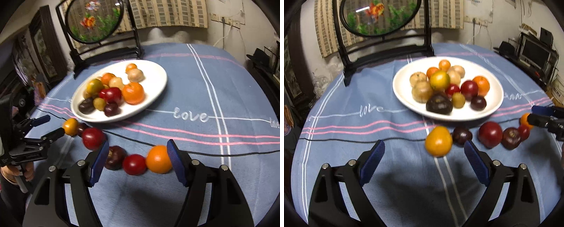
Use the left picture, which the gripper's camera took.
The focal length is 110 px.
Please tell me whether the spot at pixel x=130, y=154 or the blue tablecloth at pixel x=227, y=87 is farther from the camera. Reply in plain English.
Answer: I'd go with the blue tablecloth at pixel x=227, y=87.
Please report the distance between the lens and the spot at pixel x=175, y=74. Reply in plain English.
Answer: Close to 267 millimetres.
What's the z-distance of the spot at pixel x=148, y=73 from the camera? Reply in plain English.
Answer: Estimated at 285 millimetres.
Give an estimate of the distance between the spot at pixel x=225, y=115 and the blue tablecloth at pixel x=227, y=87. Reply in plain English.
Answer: Somewhere around 97 millimetres.
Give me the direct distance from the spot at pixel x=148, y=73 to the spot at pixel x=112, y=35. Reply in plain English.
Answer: I'd say 945 millimetres.
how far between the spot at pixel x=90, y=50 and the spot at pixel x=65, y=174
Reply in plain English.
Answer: 532 millimetres or so.
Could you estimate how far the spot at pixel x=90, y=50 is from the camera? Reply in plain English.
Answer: Roughly 415 millimetres from the viewpoint.
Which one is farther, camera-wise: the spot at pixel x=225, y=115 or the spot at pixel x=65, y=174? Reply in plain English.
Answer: Looks like the spot at pixel x=225, y=115.
